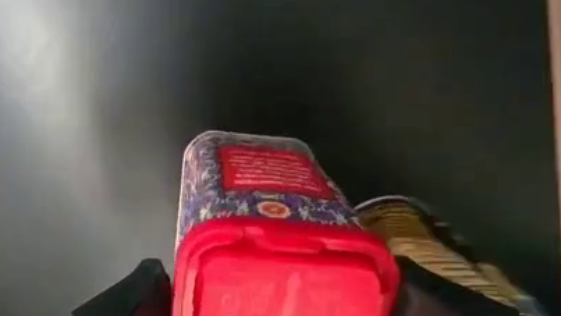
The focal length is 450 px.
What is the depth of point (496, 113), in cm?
17.2
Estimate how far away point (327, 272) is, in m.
0.083
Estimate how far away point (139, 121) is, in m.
0.160
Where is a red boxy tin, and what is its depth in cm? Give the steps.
Position in the image: (287, 276)
Endpoints: (174, 288), (391, 307)
Apparent span = √((391 − 174)² + (307 − 288)²) = 218 px
Real span ≈ 4.2 cm
Distance = focal length × real span ÷ apparent span = 450 × 4.2 ÷ 218 = 8.7 cm
